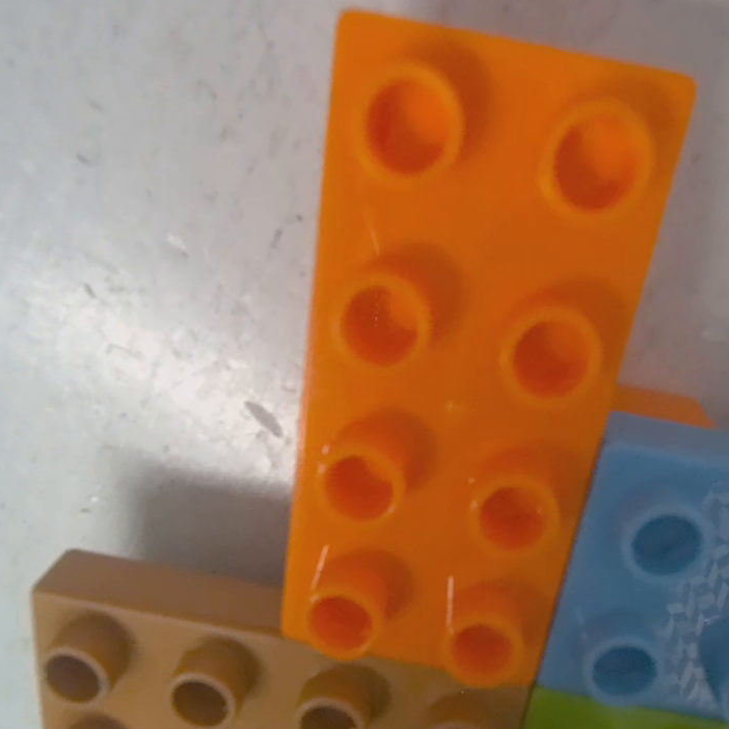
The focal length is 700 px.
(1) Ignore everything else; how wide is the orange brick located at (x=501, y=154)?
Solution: 0.031 m
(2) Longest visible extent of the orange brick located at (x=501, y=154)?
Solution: 0.063 m
